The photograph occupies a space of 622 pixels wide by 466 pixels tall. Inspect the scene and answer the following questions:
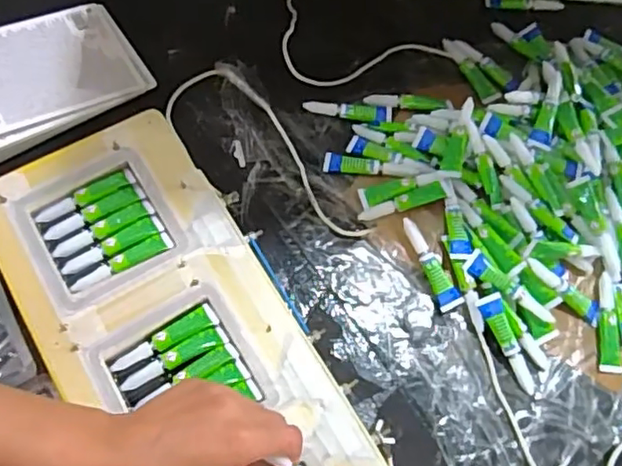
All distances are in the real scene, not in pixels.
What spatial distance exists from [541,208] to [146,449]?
36.7 cm

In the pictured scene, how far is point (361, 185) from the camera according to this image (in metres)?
0.551

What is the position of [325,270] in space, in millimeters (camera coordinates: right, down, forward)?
(13, 32, 525)

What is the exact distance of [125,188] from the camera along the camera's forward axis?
49.4cm

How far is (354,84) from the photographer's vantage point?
0.593 m

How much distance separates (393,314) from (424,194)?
0.107 meters

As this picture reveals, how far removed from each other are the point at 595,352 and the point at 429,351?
0.455ft

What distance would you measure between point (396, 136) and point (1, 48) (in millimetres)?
371

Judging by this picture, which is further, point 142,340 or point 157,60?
point 157,60

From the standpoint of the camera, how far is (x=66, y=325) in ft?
1.468

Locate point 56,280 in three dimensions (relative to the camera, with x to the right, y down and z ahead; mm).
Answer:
(-192, 36, 461)

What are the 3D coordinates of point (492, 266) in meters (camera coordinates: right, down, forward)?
(0.148, 0.027, 0.511)

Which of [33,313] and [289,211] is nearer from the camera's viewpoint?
[33,313]

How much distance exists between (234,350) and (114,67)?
29.7 cm

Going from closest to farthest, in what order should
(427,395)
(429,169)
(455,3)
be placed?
(427,395) < (429,169) < (455,3)

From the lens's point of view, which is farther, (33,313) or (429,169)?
(429,169)

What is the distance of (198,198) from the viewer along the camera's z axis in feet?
1.630

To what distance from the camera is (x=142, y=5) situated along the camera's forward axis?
24.19 inches

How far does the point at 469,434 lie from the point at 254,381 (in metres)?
0.175

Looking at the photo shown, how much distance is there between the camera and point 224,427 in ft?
1.208

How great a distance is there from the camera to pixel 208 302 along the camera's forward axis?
464 millimetres

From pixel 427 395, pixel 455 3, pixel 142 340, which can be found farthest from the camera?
pixel 455 3

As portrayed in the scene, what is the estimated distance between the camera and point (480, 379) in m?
0.502
